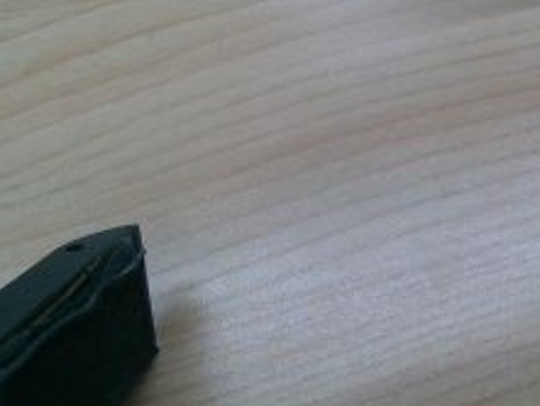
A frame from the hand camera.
Query: depth from camera for the spot at <194, 187>
Result: 0.115 m
Query: I'd like to know which is nearer the camera: the spot at <328, 324> or the spot at <370, 81>.
Result: the spot at <328, 324>
Query: Of the spot at <76, 145> and the spot at <321, 343>, which lies nearer to the camera?
Result: the spot at <321, 343>
Query: What's the distance from my viewpoint to the spot at <160, 302>?
Result: 0.105 m
Query: Depth reading at the spot at <399, 133>?
Result: 0.114 m
Query: Work out how far the spot at <321, 343> is from the spot at <370, 81>.
Result: 0.061 m
